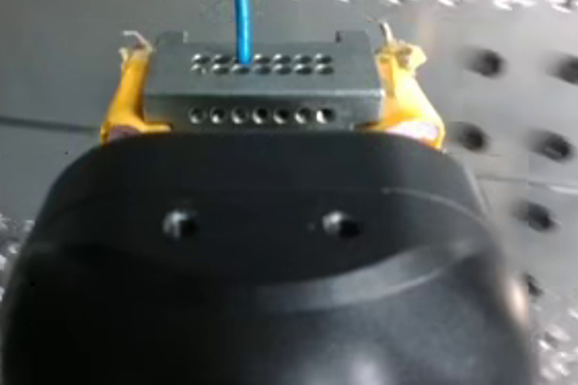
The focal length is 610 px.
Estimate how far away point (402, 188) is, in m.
0.082
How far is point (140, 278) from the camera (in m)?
0.072
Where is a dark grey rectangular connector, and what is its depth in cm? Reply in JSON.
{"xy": [309, 87], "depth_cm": 12.2}
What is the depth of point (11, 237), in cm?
32.6
